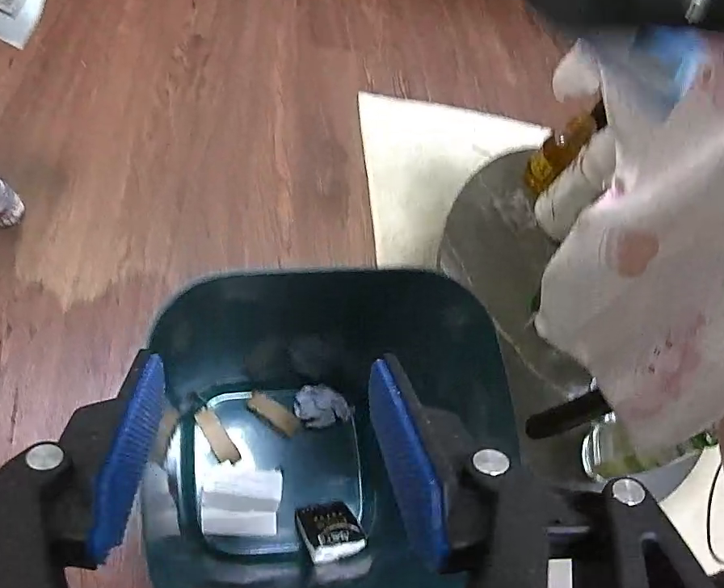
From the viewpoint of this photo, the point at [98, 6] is 71.7 centimetres away.
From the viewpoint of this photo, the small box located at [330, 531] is 45.3 centimetres away.
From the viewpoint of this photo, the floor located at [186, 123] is 66.1 centimetres away.
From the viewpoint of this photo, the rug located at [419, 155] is 75.0 centimetres away.
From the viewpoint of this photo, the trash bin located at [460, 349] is 35.9 centimetres away.
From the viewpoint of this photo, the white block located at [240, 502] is 44.0 centimetres away.
